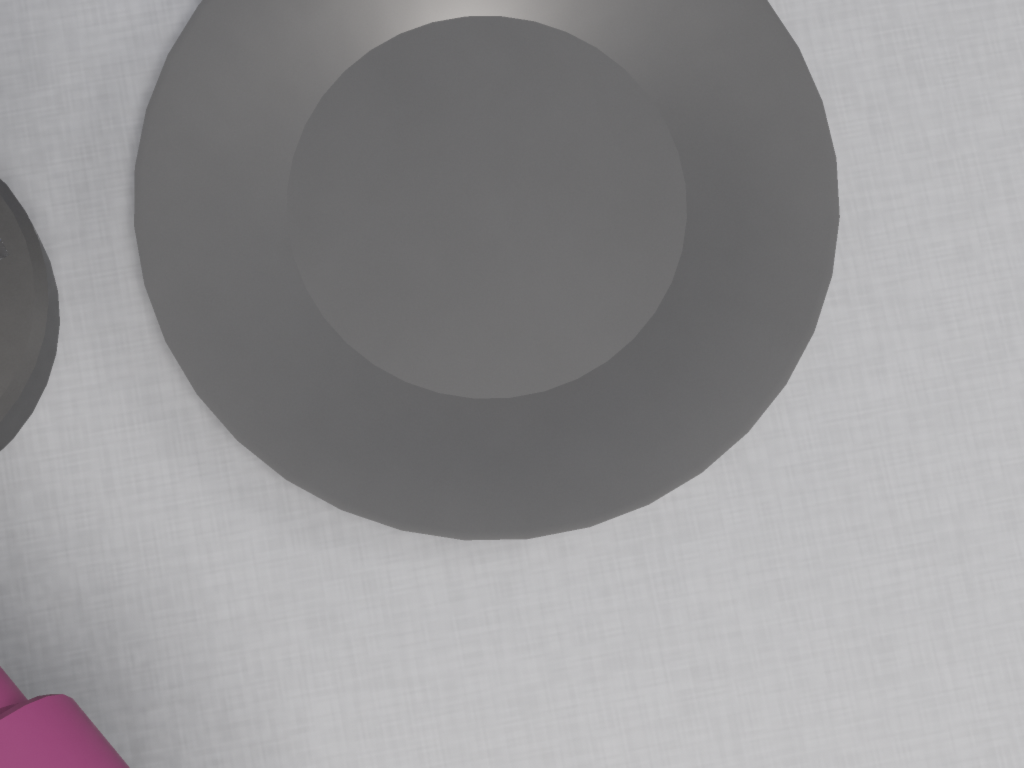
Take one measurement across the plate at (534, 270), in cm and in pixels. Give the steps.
Real size ≈ 23.9 cm
Edge pixels: (142, 270), (832, 270)
Apparent size = 832 - 142 = 690 px
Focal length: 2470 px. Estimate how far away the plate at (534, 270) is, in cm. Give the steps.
Depth = focal length × real size / apparent size = 2470 × 23.9 / 690 = 85.6 cm
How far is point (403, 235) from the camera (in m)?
0.871
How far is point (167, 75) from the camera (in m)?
0.868
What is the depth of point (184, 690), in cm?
83.6
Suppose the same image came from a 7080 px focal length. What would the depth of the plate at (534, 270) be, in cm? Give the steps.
Depth = focal length × real size / apparent size = 7080 × 23.9 / 690 = 245.2 cm
